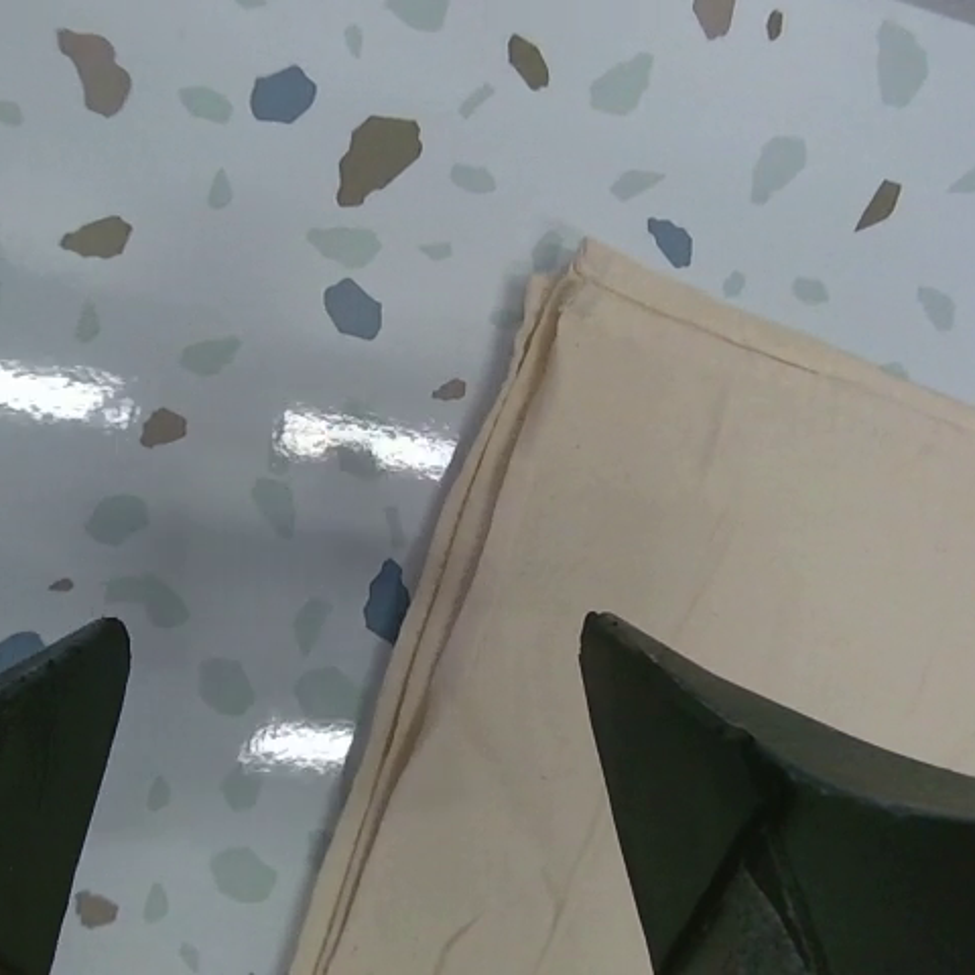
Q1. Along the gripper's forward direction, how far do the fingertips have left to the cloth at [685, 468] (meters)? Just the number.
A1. 0.065

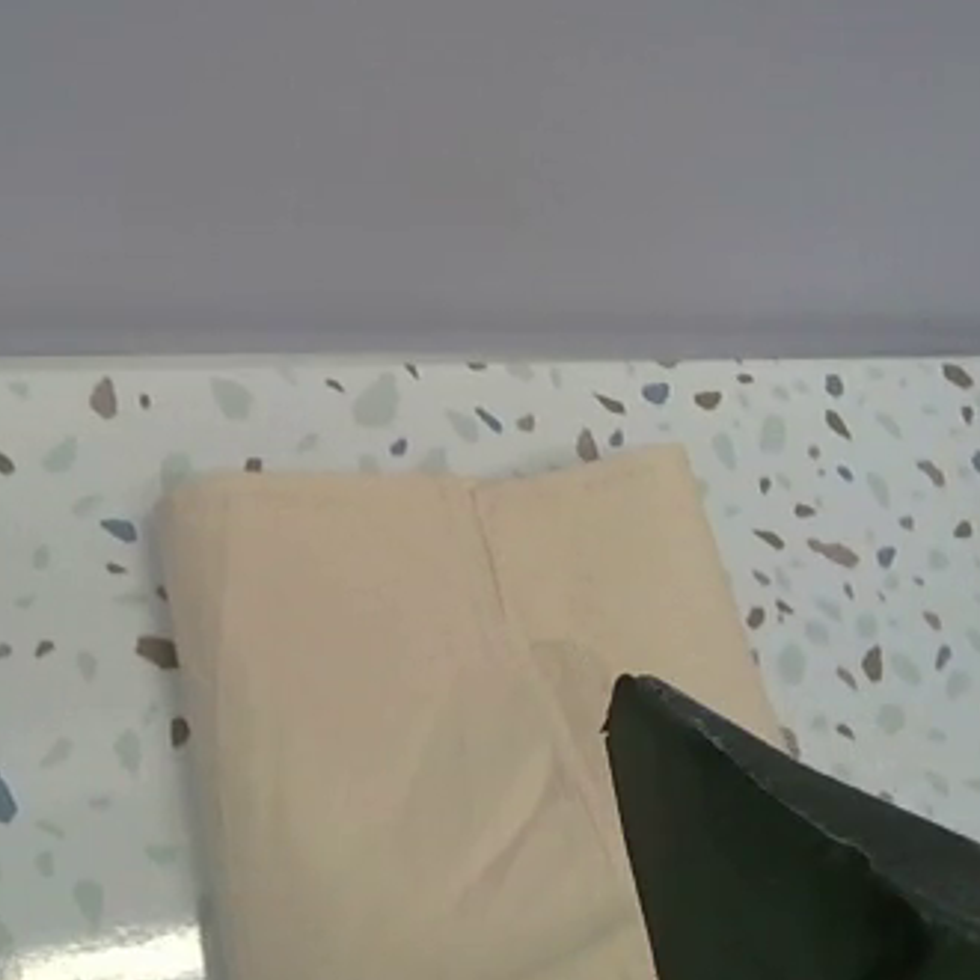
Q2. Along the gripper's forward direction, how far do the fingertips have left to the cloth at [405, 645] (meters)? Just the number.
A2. 0.205

